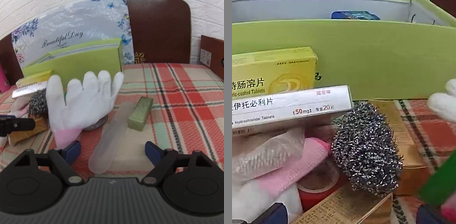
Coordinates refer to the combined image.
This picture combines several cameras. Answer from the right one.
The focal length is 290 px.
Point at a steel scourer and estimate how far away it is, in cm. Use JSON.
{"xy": [367, 150], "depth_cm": 17.7}
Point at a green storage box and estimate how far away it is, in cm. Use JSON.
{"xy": [386, 63], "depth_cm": 27.7}
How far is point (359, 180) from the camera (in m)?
0.175
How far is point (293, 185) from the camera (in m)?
0.188
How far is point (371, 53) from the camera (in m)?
0.265
